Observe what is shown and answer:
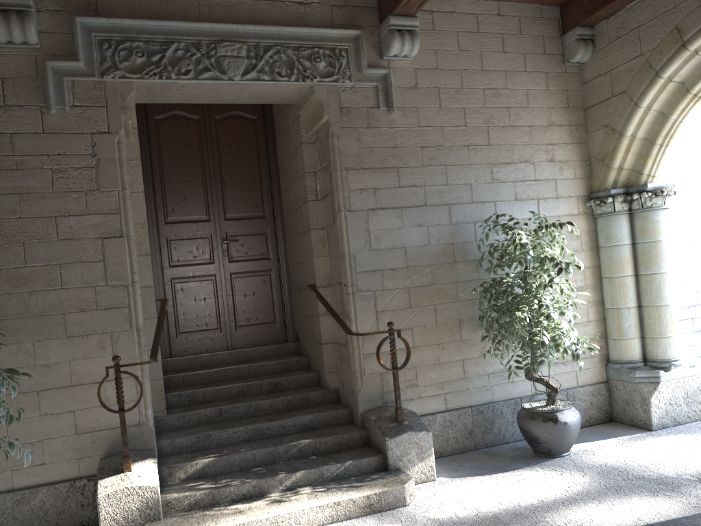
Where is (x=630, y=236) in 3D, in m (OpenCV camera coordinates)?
(2.06, -0.40, 4.45)

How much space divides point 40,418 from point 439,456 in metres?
2.47

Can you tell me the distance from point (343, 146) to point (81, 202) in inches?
64.3

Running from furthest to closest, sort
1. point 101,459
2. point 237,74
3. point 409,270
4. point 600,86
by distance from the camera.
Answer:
point 600,86
point 409,270
point 237,74
point 101,459

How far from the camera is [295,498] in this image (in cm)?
326

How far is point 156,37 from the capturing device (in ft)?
11.7

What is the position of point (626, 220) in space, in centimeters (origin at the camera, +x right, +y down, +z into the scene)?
(201, -52, 443)

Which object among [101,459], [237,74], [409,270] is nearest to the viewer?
[101,459]

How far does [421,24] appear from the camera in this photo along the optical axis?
417cm

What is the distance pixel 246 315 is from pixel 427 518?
2.40m

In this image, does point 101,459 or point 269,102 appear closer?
point 101,459

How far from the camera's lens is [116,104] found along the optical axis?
11.5 feet

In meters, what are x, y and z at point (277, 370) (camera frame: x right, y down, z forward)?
(-0.56, 0.61, 4.67)

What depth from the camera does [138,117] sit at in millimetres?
4656

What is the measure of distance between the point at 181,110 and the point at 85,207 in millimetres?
1652

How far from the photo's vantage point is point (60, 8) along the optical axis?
3.43m

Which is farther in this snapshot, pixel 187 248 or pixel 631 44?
pixel 187 248

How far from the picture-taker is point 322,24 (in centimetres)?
394

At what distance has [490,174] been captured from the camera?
4.33 metres

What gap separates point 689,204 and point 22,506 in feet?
17.0

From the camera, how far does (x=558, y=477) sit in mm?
3510

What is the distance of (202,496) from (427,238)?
7.09ft
